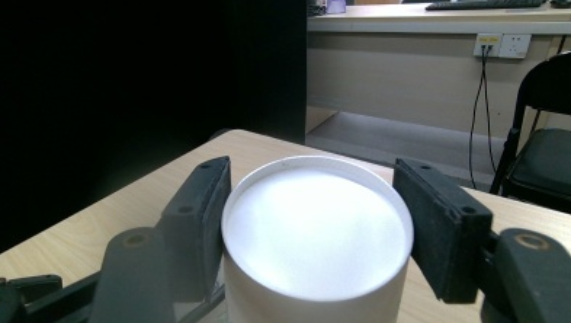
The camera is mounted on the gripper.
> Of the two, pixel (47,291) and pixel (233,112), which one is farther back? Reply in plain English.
Comparing pixel (233,112) and pixel (47,291), the more distant object is pixel (233,112).
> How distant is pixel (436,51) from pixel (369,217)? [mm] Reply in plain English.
The segment joining pixel (369,217) and pixel (436,51) has a length of 1437 mm.
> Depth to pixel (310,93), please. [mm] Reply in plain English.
In this image, the depth of pixel (310,93) is roughly 1794 mm.
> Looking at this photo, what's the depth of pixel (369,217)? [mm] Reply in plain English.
The camera is separated from pixel (369,217) by 87 mm.
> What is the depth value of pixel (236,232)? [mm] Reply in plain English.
Pixel (236,232) has a depth from the camera of 84 mm.
